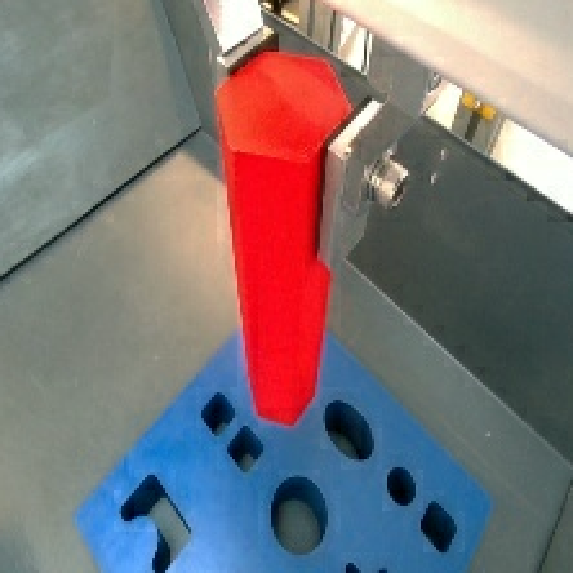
depth reading for the point at (52,396)	38.8 cm.
the point at (21,171) range from camera	44.7 cm.
estimated 3D distance, the point at (411,411) to the point at (352,344)	7.8 cm.
